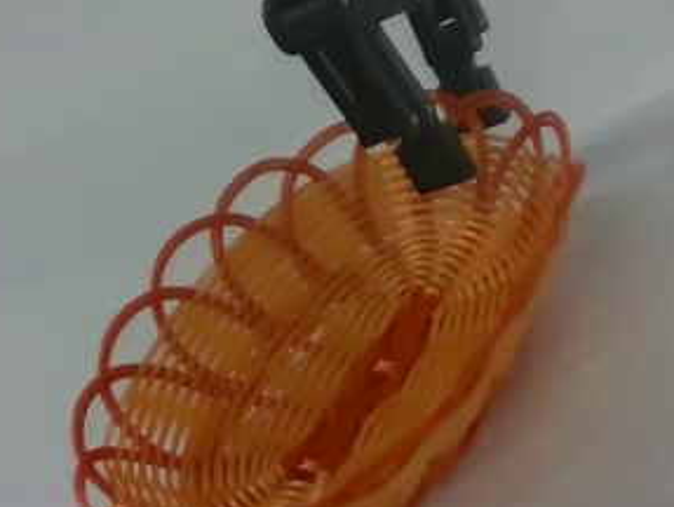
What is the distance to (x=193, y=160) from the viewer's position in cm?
55.3

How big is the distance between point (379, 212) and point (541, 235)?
6.1 centimetres

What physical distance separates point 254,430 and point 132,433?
3.5 centimetres

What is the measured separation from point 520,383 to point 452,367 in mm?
26

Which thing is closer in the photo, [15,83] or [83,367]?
[83,367]

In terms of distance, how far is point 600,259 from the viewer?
16.37 inches

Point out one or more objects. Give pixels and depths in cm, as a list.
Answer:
- basket (308,369): 41.5 cm

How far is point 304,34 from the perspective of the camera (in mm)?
357

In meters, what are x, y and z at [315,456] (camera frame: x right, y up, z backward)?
(-0.006, -0.057, -0.394)

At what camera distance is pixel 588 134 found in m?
0.467

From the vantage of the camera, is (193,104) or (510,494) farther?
(193,104)

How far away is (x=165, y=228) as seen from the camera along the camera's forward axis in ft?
1.706

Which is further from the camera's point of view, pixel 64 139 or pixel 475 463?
pixel 64 139

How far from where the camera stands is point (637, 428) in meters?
0.360

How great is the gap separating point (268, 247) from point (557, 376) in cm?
10.1

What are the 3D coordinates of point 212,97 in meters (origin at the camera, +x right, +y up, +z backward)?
(-0.051, 0.064, -0.587)

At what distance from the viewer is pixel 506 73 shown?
516mm

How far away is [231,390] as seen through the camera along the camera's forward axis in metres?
0.414
